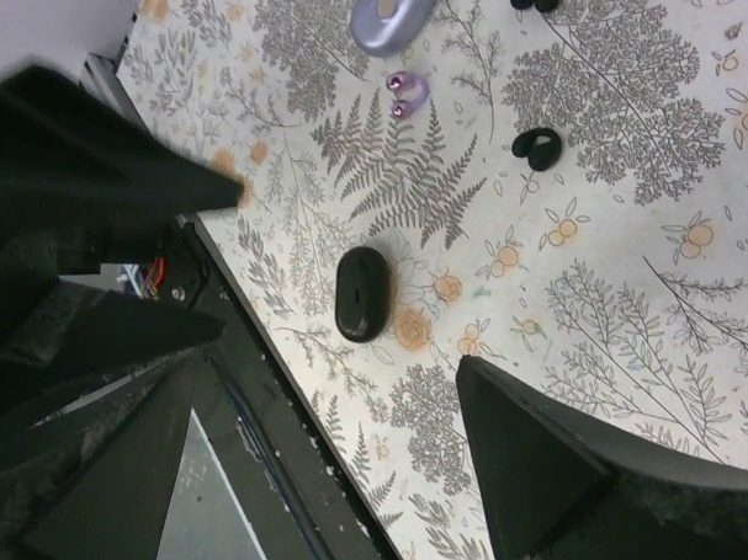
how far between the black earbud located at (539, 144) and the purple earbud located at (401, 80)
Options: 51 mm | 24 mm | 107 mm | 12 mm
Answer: 107 mm
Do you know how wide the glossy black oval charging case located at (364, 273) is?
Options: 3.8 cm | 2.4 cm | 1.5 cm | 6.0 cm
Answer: 3.8 cm
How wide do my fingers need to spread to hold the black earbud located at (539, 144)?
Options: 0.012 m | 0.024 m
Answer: 0.024 m
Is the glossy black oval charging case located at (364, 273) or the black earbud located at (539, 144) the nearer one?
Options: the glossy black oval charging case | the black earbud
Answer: the black earbud
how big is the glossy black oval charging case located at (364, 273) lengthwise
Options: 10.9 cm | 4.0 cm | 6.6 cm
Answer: 6.6 cm
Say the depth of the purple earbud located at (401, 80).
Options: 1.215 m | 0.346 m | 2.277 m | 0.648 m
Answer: 0.346 m
